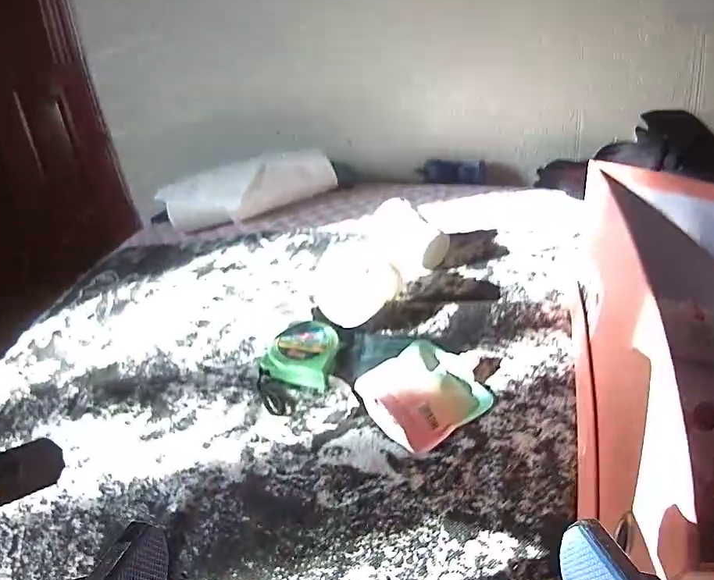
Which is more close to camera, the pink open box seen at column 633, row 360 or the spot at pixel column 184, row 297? the pink open box seen at column 633, row 360
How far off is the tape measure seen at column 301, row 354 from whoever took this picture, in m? 0.352 m
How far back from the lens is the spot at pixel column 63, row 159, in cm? 162.8 cm
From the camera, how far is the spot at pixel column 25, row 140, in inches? 57.1 in
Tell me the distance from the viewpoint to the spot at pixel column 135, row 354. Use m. 0.407 m
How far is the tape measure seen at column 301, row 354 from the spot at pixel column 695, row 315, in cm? 29.6 cm
